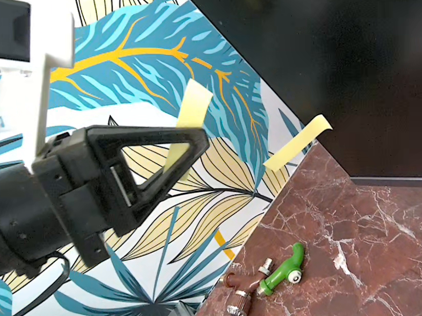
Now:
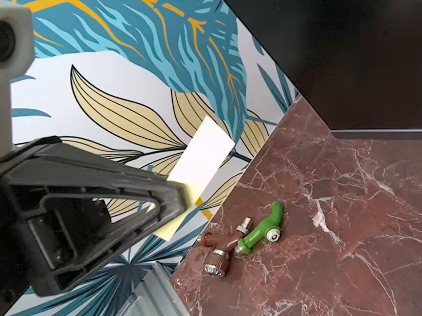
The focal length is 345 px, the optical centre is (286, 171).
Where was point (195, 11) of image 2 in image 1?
[221, 63]
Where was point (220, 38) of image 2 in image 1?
[244, 87]
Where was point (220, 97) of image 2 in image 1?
[243, 141]
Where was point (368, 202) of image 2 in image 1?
[388, 245]
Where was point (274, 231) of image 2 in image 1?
[295, 272]
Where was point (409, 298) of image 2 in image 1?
out of view
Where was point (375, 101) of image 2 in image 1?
[392, 153]
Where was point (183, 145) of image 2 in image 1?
[209, 188]
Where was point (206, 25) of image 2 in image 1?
[231, 76]
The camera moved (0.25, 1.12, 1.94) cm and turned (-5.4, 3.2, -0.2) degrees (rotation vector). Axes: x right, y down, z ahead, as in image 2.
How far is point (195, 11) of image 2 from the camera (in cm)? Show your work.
Match in image 1: (221, 63)
Lens distortion: small, but non-square pixels can throw off triangulation
Depth ~ 61.2 cm
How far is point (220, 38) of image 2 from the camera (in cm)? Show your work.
Match in image 1: (244, 87)
Lens distortion: small, but non-square pixels can throw off triangulation
Depth ~ 65.7 cm
